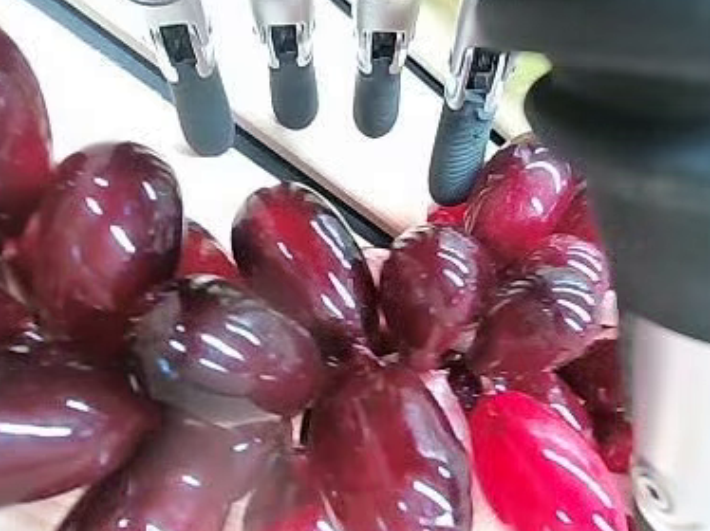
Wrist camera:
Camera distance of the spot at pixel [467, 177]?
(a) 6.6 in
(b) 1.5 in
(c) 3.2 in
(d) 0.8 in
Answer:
(a) 6.6 in
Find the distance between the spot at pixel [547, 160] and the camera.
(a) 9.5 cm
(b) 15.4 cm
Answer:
(b) 15.4 cm
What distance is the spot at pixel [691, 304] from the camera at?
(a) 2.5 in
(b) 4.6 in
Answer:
(a) 2.5 in
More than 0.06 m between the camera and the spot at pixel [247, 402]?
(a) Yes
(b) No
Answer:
(a) Yes
